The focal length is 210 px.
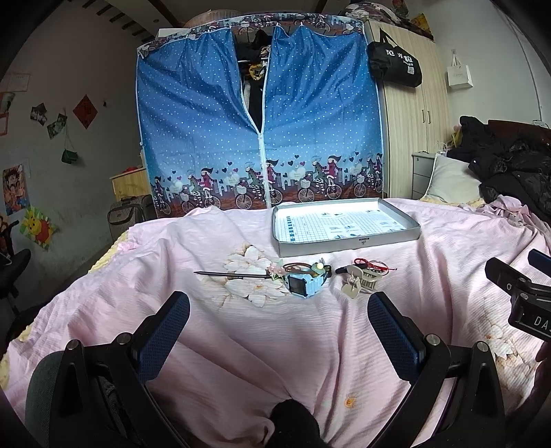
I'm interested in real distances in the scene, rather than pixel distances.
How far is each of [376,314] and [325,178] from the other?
1.179 m

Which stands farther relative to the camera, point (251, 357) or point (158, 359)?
point (251, 357)

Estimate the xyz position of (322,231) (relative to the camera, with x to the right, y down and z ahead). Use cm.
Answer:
(11.5, -0.3, 52.5)

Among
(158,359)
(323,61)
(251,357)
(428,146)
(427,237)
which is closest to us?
(158,359)

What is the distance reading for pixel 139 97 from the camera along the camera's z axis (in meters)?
0.960

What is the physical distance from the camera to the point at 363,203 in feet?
2.115

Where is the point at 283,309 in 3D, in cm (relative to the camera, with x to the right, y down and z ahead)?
(1.0, 10.9, 28.7)

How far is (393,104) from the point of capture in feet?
3.544

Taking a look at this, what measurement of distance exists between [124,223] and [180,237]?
3.268 ft

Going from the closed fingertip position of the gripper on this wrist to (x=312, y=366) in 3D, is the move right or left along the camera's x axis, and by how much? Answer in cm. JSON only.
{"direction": "right", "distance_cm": 3.6}

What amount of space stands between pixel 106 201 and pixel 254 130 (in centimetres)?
198.0

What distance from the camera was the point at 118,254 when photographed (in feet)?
1.668

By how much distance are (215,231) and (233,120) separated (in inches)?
32.51

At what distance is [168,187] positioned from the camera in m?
1.192

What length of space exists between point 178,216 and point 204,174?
1.088 ft

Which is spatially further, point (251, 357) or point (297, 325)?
point (297, 325)

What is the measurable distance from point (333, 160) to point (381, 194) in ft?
1.500

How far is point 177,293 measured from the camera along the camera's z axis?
98 mm

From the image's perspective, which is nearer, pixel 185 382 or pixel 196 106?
pixel 185 382

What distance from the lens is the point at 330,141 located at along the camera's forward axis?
3.641 ft

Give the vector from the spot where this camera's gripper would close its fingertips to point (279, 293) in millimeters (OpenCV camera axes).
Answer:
(5, 64, 206)

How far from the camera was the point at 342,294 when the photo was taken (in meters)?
0.298

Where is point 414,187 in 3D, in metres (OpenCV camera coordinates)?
(0.996, -0.322, 1.275)

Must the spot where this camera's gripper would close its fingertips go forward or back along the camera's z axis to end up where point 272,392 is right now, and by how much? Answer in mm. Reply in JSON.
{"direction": "forward", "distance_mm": 22}

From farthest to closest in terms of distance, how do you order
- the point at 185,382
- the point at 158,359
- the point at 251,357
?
the point at 251,357 > the point at 185,382 > the point at 158,359

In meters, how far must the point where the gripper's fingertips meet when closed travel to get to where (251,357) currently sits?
0.101

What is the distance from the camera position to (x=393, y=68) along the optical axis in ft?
2.750
